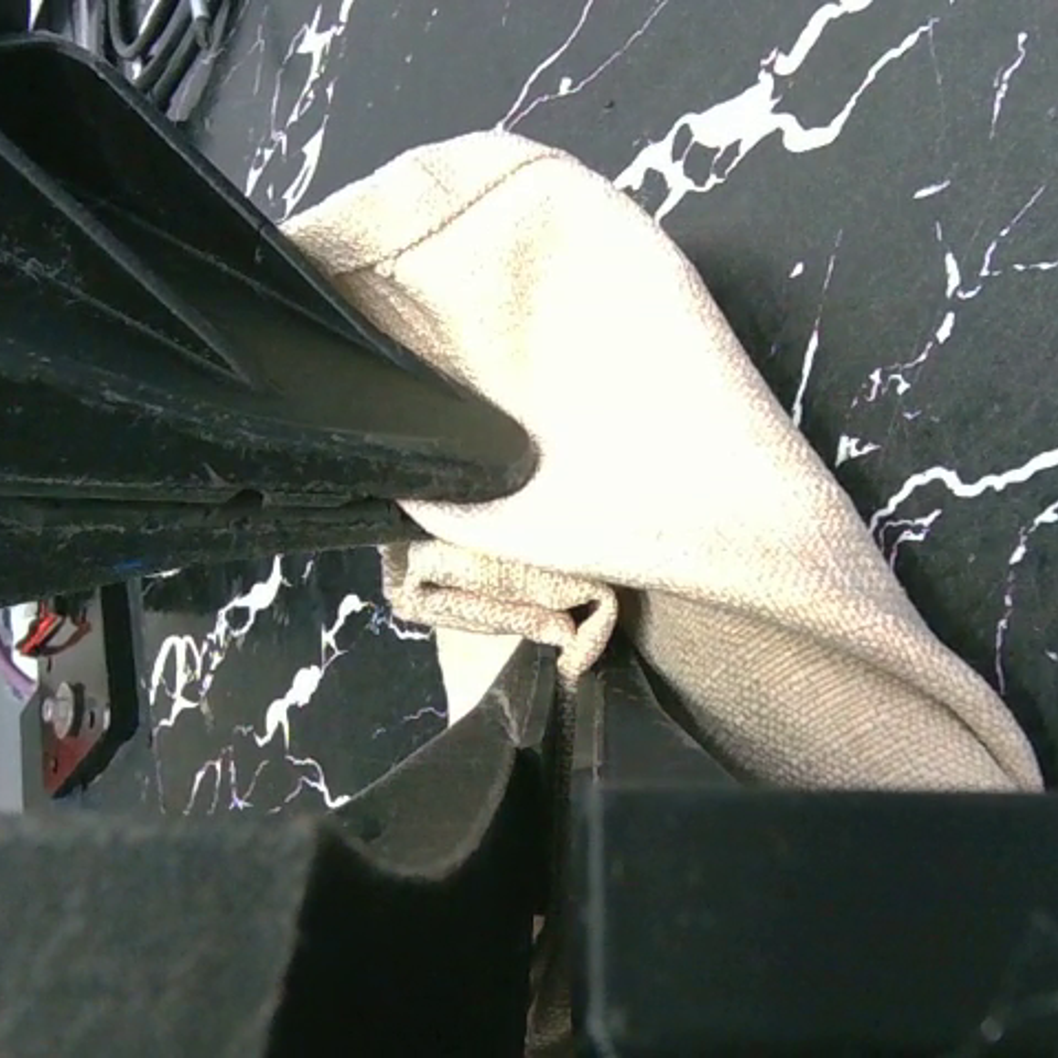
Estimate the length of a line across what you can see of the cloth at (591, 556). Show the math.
Actual span ≈ 5.1 cm
Edges: (485, 632), (786, 417)
Span in the image = sqrt((786 - 485)^2 + (632 - 417)^2) = 370 px
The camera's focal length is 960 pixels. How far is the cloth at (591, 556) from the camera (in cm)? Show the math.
Distance = focal length * actual span / span in the image = 960 * 5.1 / 370 = 13.2 cm
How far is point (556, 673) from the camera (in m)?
0.125
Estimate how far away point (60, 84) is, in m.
0.119
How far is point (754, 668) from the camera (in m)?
0.118
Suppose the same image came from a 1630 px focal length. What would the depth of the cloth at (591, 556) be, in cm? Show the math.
Distance = focal length * actual span / span in the image = 1630 * 5.1 / 370 = 22.5 cm
